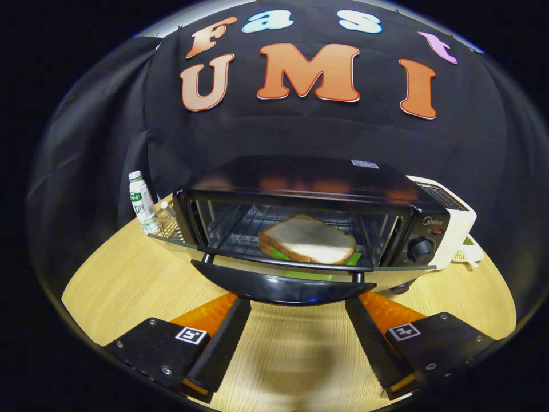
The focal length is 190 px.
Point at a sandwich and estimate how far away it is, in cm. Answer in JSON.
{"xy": [306, 239], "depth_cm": 22.1}
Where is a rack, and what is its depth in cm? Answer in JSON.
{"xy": [247, 228], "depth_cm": 32.9}
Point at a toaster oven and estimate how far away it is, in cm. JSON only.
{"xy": [315, 194], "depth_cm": 16.7}
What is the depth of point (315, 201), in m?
0.16
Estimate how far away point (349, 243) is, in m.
0.22
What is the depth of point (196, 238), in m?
0.21
